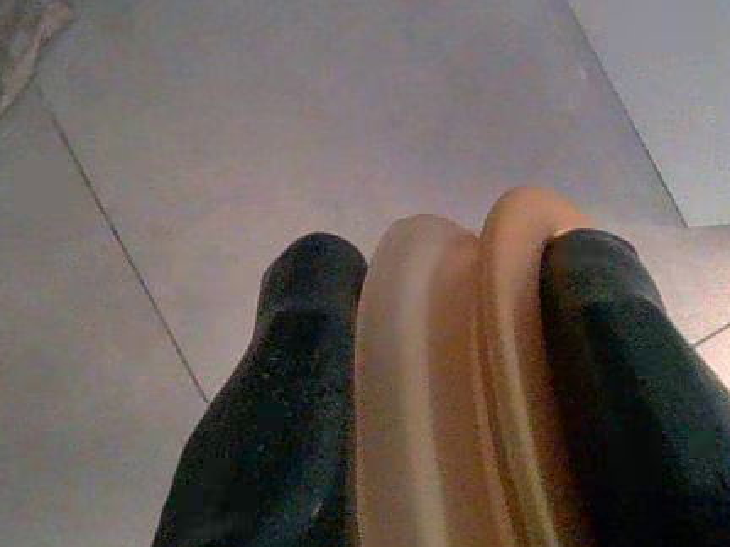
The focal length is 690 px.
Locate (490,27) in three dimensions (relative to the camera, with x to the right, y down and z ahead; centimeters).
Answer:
(12.3, -24.0, 64.9)

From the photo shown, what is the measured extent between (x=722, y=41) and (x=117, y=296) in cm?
56.7

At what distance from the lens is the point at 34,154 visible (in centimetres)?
66.1

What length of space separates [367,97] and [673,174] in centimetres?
31.2

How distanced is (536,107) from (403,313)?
61.4 centimetres

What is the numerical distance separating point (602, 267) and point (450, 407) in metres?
0.026

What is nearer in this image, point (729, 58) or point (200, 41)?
point (729, 58)

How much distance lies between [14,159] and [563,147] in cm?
52.9

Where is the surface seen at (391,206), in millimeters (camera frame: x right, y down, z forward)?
(26, -64, 654)

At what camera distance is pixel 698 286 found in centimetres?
67.1

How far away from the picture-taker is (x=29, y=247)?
0.663 metres

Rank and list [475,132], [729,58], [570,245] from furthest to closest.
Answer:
[475,132]
[729,58]
[570,245]

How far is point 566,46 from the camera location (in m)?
0.648

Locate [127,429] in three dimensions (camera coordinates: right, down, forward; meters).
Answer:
(-0.223, 0.147, 0.661)

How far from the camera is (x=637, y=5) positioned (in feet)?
1.865

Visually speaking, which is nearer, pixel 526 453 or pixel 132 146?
pixel 526 453

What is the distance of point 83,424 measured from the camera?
0.662 metres

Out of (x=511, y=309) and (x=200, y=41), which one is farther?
(x=200, y=41)

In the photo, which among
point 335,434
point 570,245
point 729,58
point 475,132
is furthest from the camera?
point 475,132

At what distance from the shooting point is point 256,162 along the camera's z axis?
0.657m

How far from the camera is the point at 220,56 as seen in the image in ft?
2.150

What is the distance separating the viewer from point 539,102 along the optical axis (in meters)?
0.649
